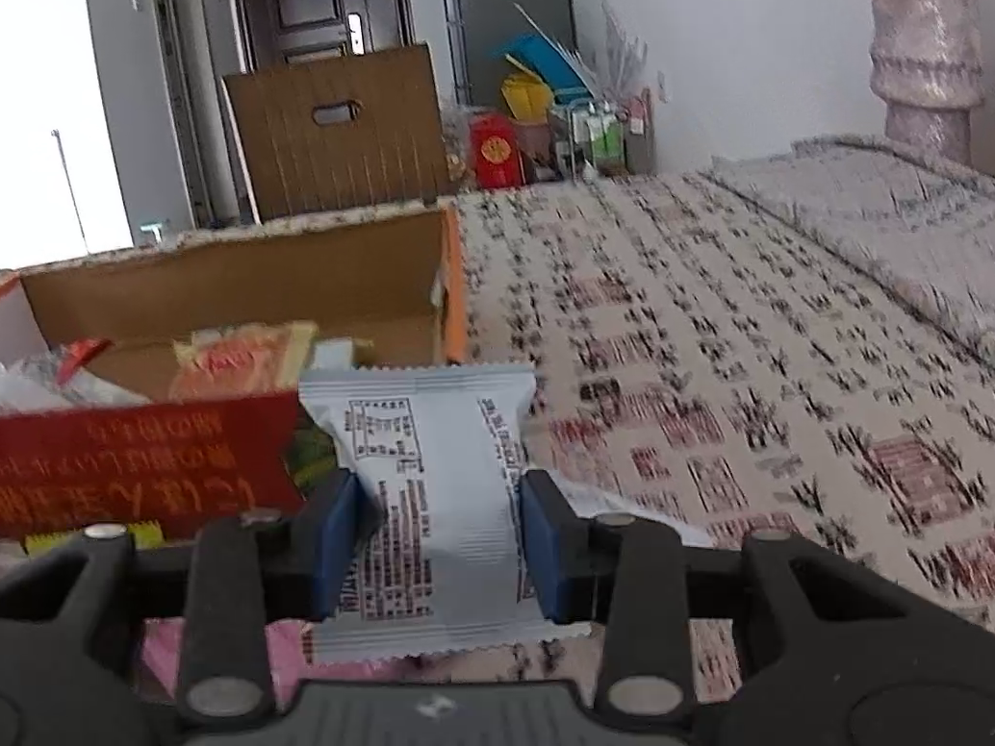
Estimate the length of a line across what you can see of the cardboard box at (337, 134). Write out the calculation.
Actual size ≈ 37.2 cm
Opposite edges: (242, 149), (440, 119)
Apparent size = √((440 - 242)² + (149 - 119)²) = 200 px
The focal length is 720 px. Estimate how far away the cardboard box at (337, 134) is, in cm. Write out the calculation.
Distance from the camera = focal length × actual size / apparent size = 720 × 37.2 / 200 = 133.9 cm
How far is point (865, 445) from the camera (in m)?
0.271
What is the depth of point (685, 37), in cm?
164.2
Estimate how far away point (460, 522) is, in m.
0.131
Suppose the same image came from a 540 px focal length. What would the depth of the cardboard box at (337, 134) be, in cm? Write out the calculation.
Distance from the camera = focal length × actual size / apparent size = 540 × 37.2 / 200 = 100.4 cm
